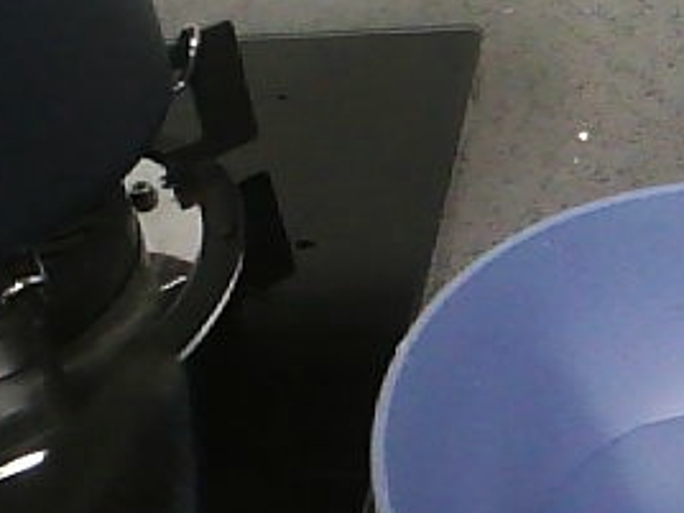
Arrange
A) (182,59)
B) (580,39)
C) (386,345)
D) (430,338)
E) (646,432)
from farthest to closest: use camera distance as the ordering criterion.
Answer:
(580,39)
(182,59)
(386,345)
(646,432)
(430,338)

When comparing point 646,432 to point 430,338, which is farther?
point 646,432

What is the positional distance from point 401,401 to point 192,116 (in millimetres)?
222

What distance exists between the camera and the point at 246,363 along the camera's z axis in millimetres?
391

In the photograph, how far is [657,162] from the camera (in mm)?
436

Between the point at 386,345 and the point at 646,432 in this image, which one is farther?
the point at 386,345

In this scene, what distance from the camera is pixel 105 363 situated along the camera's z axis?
39.0 cm

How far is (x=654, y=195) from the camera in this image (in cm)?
31.0

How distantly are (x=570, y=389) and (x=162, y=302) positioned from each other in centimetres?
14.7

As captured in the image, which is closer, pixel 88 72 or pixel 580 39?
pixel 88 72

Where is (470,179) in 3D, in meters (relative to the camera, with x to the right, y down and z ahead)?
(0.046, -0.027, 0.450)

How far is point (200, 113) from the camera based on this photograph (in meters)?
0.450

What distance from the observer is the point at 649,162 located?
437mm

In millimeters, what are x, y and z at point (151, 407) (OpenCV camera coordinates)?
(-15, 12, 104)

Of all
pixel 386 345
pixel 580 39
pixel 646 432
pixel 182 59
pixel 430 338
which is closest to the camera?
pixel 430 338

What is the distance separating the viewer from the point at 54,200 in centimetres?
34.6

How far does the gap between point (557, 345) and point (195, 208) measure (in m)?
0.172

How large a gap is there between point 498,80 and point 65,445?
0.417 m

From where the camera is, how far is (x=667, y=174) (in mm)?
429

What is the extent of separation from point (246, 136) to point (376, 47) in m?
0.089

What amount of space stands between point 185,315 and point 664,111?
193mm

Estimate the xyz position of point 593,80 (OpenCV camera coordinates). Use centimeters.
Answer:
(9.9, -6.9, 48.5)

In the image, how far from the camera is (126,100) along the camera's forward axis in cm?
35.9
